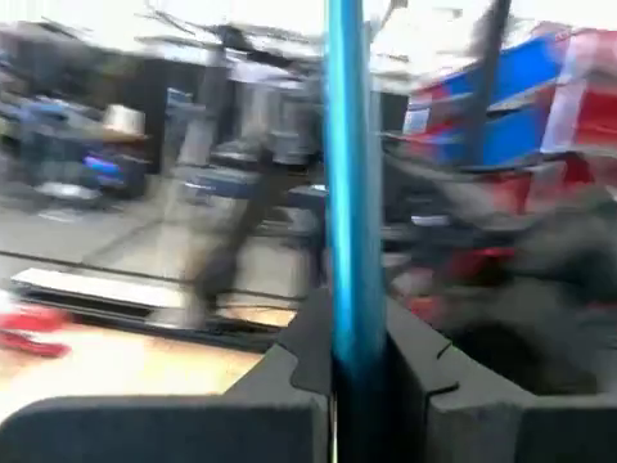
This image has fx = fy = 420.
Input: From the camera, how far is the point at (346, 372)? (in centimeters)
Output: It's about 7.7 centimeters away.
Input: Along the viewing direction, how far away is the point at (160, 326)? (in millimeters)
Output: Roughly 740 millimeters from the viewpoint.
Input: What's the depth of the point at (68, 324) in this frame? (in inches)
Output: It's 28.4 inches away.
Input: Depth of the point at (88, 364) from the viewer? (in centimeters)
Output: Roughly 62.6 centimeters.
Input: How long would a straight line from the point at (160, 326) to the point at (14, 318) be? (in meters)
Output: I'd say 0.234 meters.
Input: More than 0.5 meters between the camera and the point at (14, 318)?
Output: Yes.
